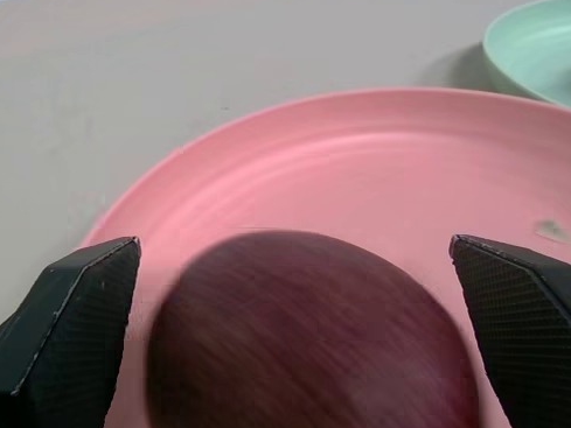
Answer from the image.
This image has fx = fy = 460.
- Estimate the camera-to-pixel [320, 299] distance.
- It's roughly 82 mm from the lens.
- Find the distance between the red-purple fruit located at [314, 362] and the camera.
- Close to 74 mm.
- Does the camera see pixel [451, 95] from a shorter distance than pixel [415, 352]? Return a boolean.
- false
